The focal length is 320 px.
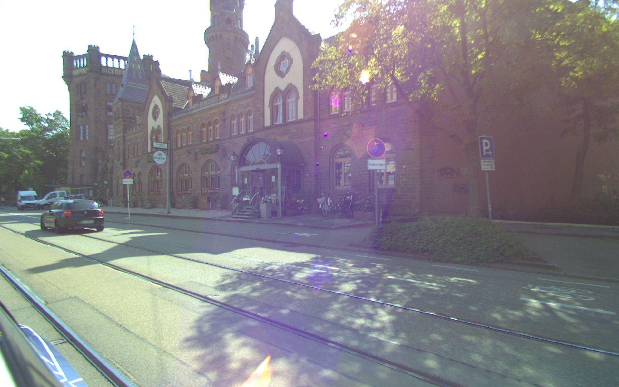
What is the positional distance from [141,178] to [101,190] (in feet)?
52.6

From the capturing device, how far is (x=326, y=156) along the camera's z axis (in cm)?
1804

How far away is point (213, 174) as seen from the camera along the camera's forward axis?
25656 mm

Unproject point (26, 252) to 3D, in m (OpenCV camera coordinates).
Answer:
(-7.86, 1.66, 9.08)

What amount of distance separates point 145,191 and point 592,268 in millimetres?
33508

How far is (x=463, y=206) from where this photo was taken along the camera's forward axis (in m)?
15.6

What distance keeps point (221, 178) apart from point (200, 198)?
3337mm

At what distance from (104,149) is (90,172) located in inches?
151

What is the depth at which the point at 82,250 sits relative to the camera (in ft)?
30.5

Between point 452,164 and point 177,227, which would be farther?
point 177,227

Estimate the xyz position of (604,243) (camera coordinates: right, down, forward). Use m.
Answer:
(8.43, 1.40, 9.05)

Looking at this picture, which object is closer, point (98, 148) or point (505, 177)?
point (505, 177)

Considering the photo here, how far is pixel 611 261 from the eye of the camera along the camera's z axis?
699 centimetres

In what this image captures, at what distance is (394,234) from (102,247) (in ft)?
28.7

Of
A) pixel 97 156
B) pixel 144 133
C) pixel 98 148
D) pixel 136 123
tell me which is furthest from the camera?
pixel 98 148

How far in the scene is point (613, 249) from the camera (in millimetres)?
8208

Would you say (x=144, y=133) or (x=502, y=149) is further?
(x=144, y=133)

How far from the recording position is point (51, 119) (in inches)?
2860

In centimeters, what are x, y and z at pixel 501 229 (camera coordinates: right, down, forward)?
(473, 86, 773)

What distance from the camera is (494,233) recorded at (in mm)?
7667

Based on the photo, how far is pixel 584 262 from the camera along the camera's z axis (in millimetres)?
6978

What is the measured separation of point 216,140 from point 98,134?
3424cm

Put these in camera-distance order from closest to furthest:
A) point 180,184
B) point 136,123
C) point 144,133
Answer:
point 180,184
point 144,133
point 136,123
